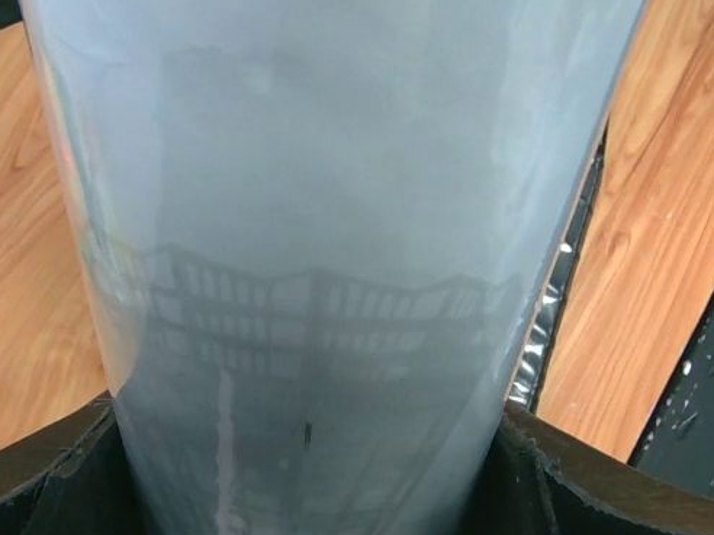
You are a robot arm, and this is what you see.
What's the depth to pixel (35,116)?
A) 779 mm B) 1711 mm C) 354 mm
C) 354 mm
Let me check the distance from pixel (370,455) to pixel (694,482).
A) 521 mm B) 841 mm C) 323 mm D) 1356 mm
C) 323 mm
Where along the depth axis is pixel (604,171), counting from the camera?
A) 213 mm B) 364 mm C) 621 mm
B) 364 mm
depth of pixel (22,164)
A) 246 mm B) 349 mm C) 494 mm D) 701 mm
B) 349 mm
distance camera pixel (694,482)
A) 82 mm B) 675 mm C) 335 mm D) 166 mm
C) 335 mm
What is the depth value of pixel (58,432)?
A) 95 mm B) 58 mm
A) 95 mm
